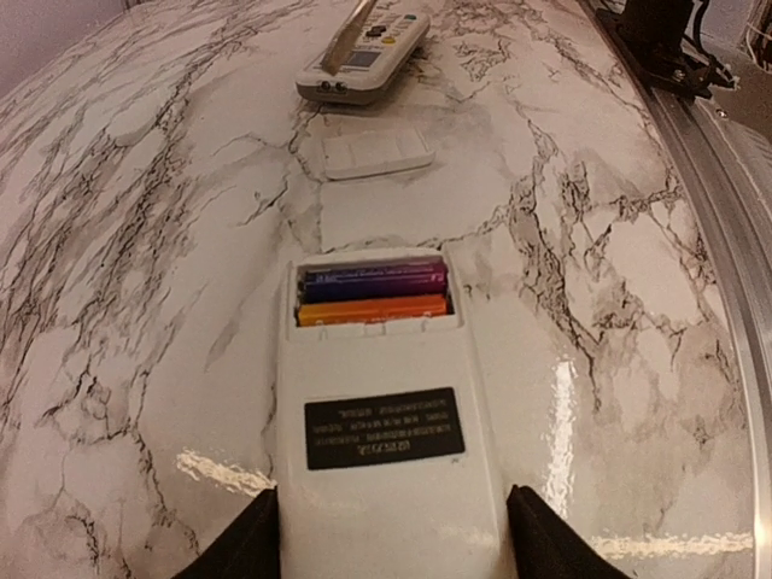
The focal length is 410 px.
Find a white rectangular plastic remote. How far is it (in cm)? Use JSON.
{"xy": [392, 493], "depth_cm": 8.7}
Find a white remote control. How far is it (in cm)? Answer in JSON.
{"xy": [392, 35], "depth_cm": 21.8}
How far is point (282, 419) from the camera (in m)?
0.102
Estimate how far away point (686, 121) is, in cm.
21.7
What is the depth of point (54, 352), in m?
0.123
